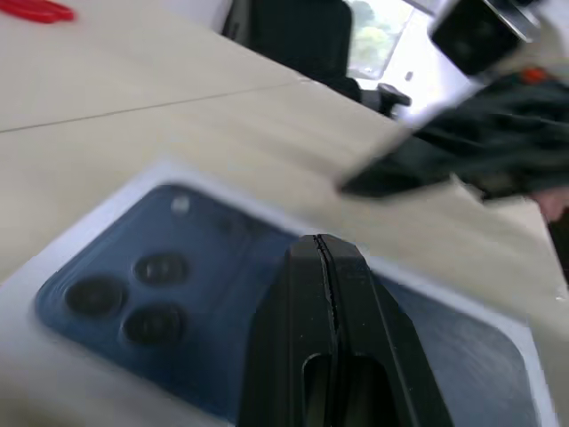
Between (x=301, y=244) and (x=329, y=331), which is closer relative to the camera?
(x=329, y=331)

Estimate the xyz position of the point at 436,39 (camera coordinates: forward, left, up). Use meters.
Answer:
(0.189, -0.083, 0.096)

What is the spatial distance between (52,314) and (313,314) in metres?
0.11

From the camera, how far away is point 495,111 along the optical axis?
150mm

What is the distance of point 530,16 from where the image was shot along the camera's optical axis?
169mm

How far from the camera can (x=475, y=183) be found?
166mm

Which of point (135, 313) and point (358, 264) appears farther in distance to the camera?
point (135, 313)

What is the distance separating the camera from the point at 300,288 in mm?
67

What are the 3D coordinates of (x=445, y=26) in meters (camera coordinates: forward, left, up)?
(0.184, -0.085, 0.100)

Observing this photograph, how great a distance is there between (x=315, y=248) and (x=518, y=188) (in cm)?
12.5

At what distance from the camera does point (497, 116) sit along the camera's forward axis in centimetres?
14.9

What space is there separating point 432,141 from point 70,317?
155mm

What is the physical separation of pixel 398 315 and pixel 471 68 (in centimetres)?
17.0

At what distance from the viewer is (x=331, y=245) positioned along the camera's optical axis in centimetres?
8.5

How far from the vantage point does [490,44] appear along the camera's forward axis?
176 millimetres

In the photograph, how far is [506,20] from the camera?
16.9 centimetres

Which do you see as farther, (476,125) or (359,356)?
(476,125)
